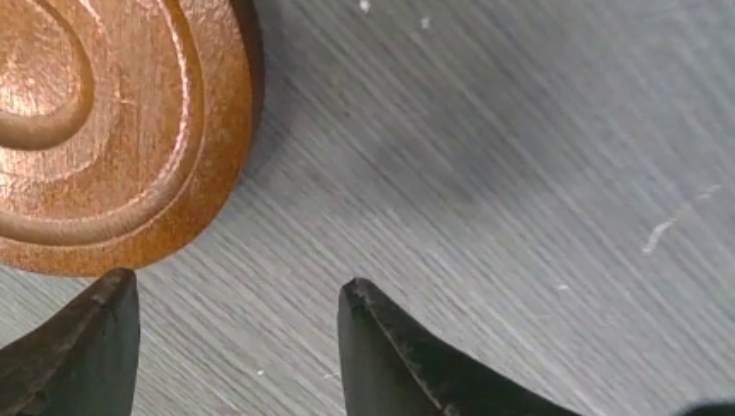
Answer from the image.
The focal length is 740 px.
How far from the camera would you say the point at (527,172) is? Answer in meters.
about 0.158 meters
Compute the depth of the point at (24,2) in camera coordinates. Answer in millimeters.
about 137 millimeters
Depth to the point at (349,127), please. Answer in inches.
about 6.1 inches
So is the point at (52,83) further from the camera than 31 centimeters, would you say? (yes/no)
no
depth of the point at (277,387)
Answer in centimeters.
about 21.0 centimeters
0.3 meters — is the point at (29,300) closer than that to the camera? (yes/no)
yes
